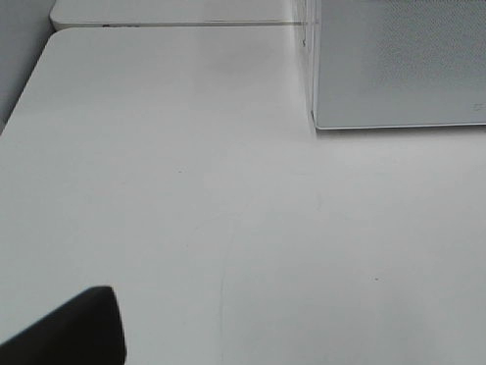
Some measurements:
1. Where does the microwave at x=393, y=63 sit laterally compared with the fingertips? In centimeters, please.
8.8 to the right
2. How far ahead of your fingertips is the microwave, counting only the way the gripper faces? In centimeters, please. Digits only.
40.6
